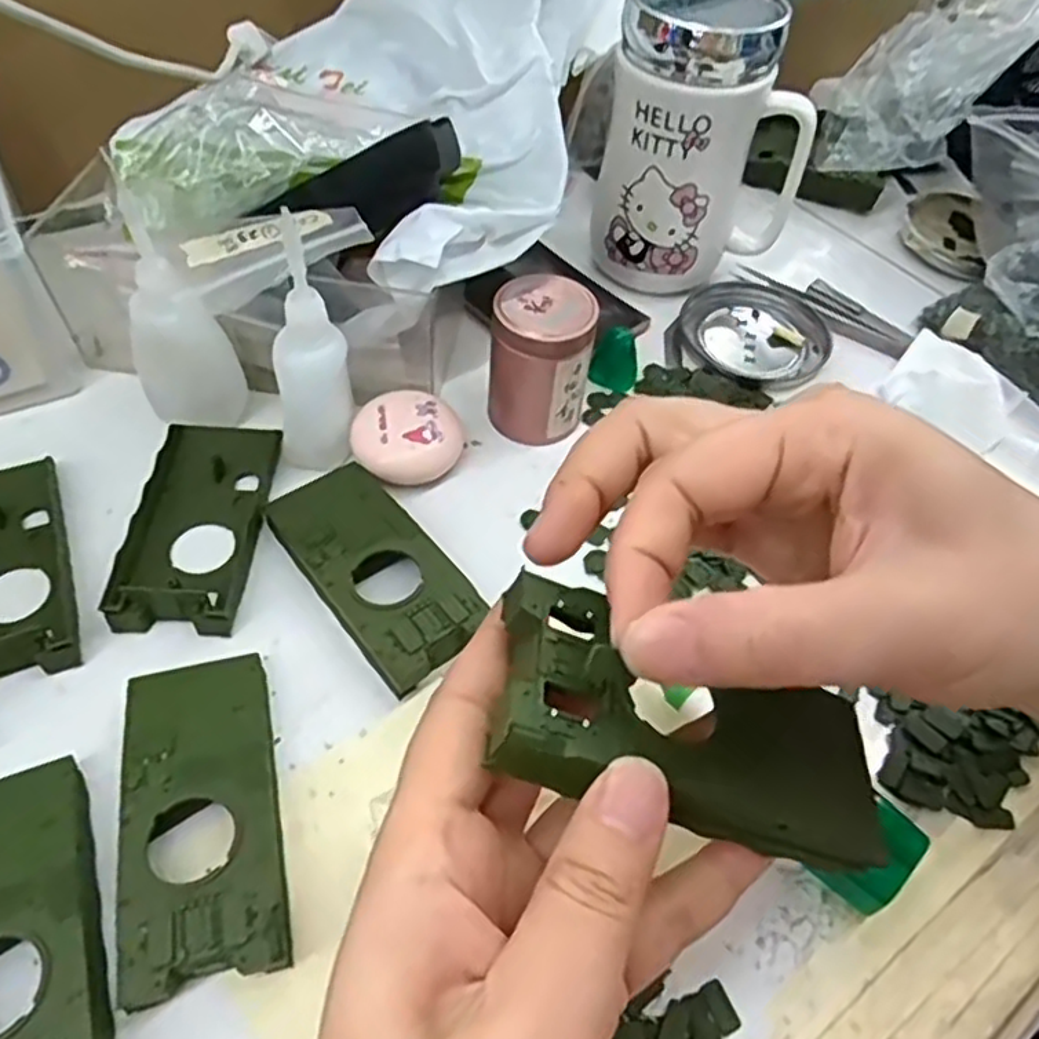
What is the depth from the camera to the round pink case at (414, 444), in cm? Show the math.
Edges: (349, 439), (465, 440)
Real size across the view ≈ 5.1 cm
Size in pixels = √((465 - 349)² + (440 - 439)²) = 116 px
Focal length ≈ 810 px
Depth = focal length · real size / size in pixels = 810 · 5.1 / 116 = 35.6 cm
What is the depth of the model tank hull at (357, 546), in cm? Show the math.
Edges: (306, 484), (449, 661)
Real size across the view ≈ 9.0 cm
Size in pixels = √((449 - 306)² + (661 - 484)²) = 228 px
Depth = focal length · real size / size in pixels = 810 · 9.0 / 228 = 32.0 cm
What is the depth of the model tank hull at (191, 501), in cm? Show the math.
Edges: (209, 427), (145, 632)
Real size across the view ≈ 8.8 cm
Size in pixels = √((209 - 145)² + (632 - 427)²) = 215 px
Depth = focal length · real size / size in pixels = 810 · 8.8 / 215 = 33.2 cm
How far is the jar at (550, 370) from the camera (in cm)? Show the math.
Edges: (552, 273), (523, 445)
Real size across the view ≈ 7.8 cm
Size in pixels = √((552 - 523)² + (445 - 273)²) = 174 px
Depth = focal length · real size / size in pixels = 810 · 7.8 / 174 = 36.3 cm
